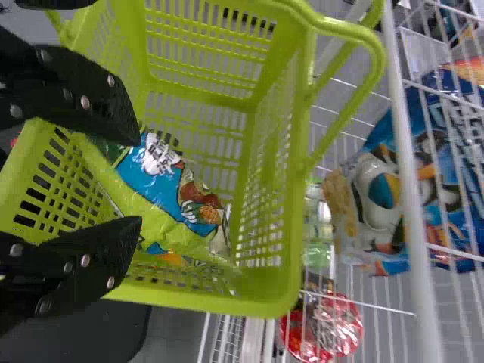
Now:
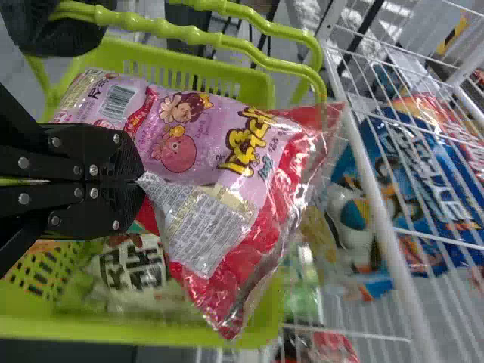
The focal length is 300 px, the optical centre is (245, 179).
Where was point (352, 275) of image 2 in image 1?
[371, 252]
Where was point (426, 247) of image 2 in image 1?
[457, 241]
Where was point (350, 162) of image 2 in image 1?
[389, 131]
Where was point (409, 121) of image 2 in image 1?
[471, 90]
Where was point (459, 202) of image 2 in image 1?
out of view
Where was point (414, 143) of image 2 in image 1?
[471, 120]
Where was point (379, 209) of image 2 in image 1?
[414, 223]
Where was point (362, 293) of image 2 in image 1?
[377, 268]
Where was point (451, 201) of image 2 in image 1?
out of view
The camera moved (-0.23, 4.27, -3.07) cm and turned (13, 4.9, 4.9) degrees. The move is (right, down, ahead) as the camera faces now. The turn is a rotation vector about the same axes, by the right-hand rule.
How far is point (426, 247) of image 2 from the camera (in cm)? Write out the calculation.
In image 1: (457, 241)
Lens distortion: small
Corrected for the turn = (457, 241) rotated by (-13, -4.9, -4.9) degrees = (440, 293)
Shift in y = 293 - 247 = 46 px
Pixels from centre = 293 - 179 = 114 px
Depth = (focal length · move down - pixels from centre · move ahead) / shift = (300 · 4.27 - 114 · (-3.07)) / 46 = (1281 - (-349.98)) / 46 = 1630.98 / 46 = 35.5 cm
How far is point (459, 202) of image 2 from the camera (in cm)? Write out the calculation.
In image 1: out of view, so can't triangulate
Depth by eye ≈ 36.3 cm
